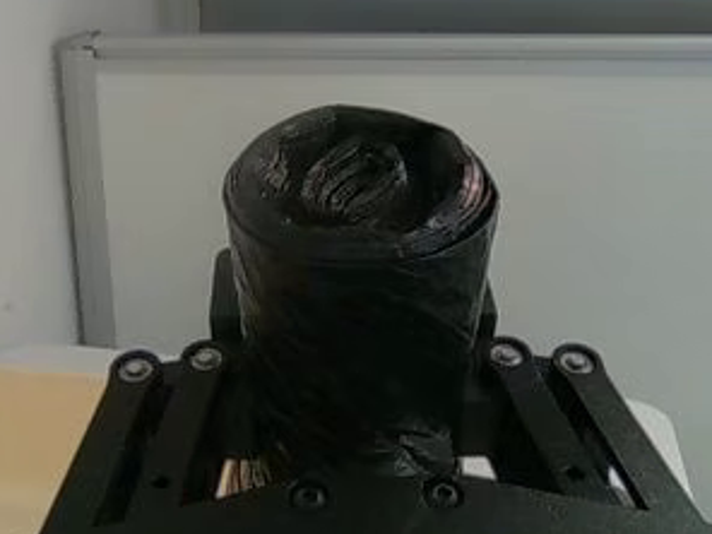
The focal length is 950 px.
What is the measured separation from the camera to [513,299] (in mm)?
880

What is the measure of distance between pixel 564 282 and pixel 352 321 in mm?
752

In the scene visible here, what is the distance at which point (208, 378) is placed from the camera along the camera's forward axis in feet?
0.492

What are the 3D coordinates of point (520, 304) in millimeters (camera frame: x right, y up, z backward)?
(151, -33, -881)

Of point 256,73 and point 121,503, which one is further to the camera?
point 256,73

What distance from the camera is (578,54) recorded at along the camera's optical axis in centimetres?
79.0

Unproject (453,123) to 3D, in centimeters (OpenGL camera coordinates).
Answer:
(8.5, 12.6, -82.6)

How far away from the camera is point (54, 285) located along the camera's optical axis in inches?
34.73

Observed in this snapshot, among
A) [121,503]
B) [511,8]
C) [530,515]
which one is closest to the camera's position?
[530,515]

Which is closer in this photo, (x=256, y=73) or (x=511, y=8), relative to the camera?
(x=256, y=73)

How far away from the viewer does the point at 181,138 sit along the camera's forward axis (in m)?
0.869

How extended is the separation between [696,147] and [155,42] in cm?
48.3

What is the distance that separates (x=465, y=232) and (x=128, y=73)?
0.768m

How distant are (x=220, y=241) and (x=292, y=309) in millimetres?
773

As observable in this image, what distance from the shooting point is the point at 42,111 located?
83.6 centimetres

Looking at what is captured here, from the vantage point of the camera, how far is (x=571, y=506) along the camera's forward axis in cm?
11.5

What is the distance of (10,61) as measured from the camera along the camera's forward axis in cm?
77.5

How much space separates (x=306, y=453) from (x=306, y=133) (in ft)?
0.166

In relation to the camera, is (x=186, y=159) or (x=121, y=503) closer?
(x=121, y=503)

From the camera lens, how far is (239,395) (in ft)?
0.510

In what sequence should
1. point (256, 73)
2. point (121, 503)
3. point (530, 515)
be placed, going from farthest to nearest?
point (256, 73) > point (121, 503) > point (530, 515)

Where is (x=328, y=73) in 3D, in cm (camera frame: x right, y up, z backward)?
(-2.5, 17.1, -82.7)

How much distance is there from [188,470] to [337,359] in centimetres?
2.7
